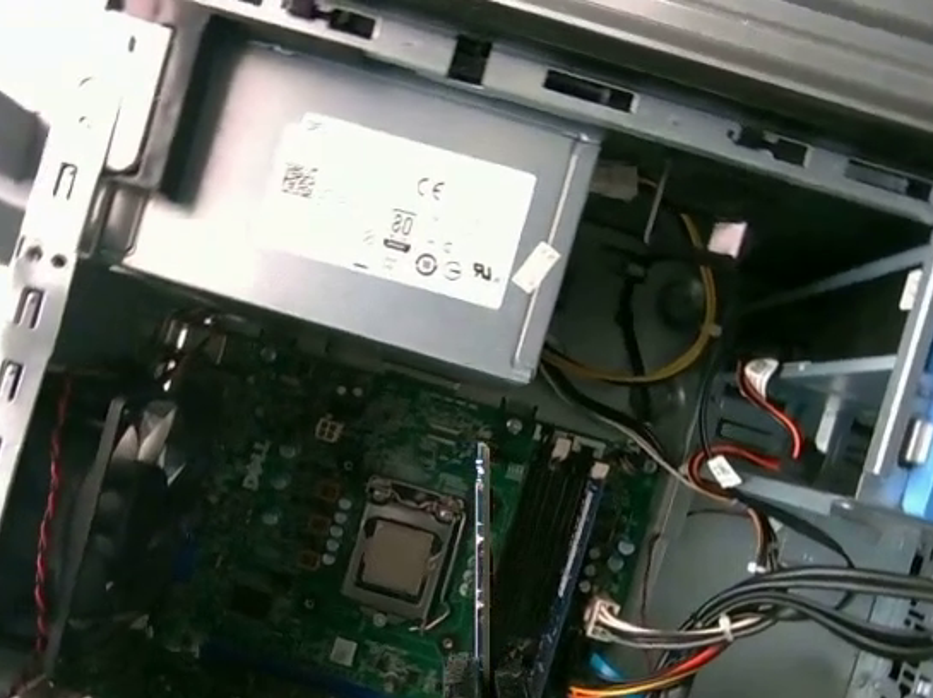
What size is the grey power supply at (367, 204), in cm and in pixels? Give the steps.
True size ≈ 11.9 cm
Edge pixels: (191, 152), (564, 263)
Size in the image = √((564 − 191)² + (263 − 152)²) = 389 px
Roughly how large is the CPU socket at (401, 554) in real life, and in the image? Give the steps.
True size ≈ 6.7 cm
Edge pixels: (386, 613), (419, 488)
Size in the image = √((419 − 386)² + (613 − 488)²) = 129 px
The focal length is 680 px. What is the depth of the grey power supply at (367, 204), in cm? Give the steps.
Depth = focal length × true size / size in the image = 680 × 11.9 / 389 = 20.8 cm
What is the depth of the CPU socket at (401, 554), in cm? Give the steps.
Depth = focal length × true size / size in the image = 680 × 6.7 / 129 = 35.3 cm
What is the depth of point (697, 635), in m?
0.300
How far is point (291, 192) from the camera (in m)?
0.207
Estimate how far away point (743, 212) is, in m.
0.208
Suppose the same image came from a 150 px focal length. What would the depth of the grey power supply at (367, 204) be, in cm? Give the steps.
Depth = focal length × true size / size in the image = 150 × 11.9 / 389 = 4.6 cm
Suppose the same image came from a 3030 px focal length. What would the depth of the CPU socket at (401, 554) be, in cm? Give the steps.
Depth = focal length × true size / size in the image = 3030 × 6.7 / 129 = 157.4 cm
